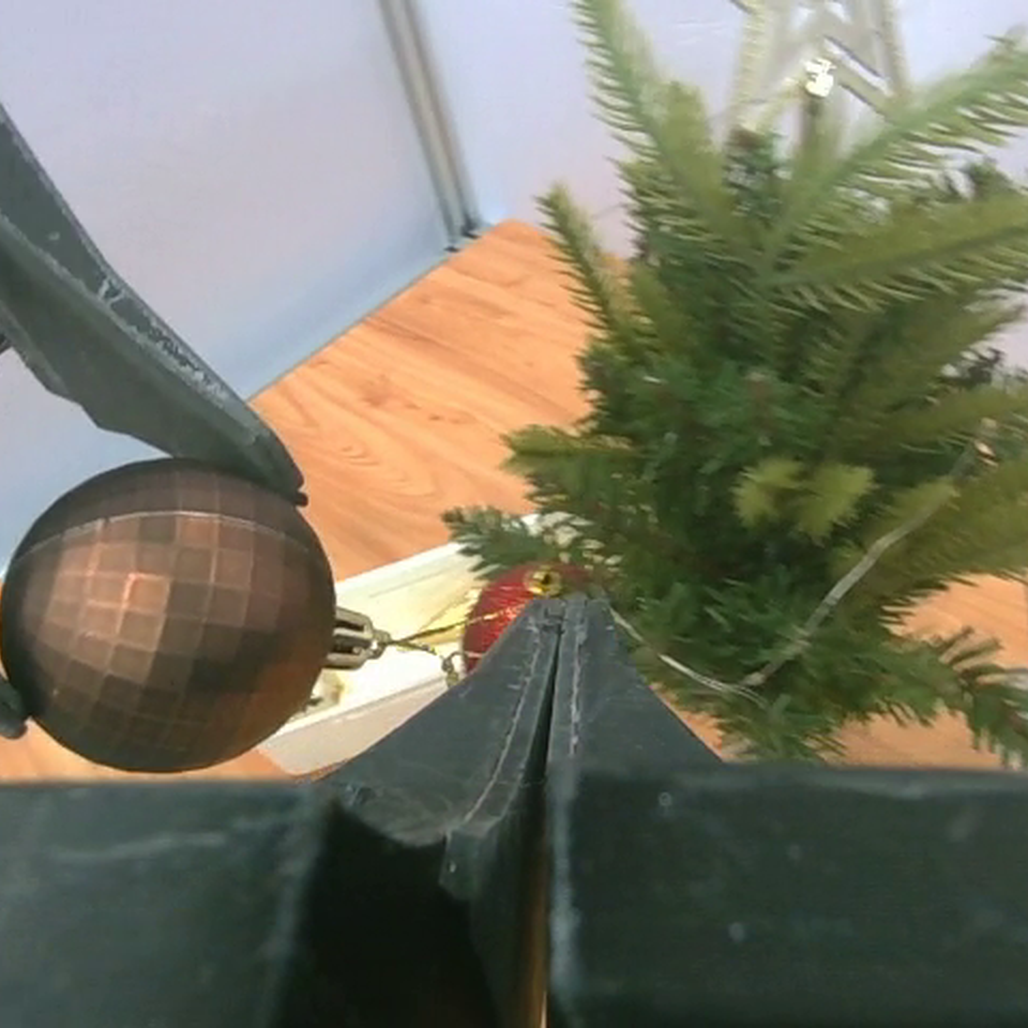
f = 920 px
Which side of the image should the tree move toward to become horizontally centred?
Left
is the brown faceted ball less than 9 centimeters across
Yes
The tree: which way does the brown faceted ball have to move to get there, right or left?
Right
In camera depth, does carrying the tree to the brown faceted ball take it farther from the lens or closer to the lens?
Closer
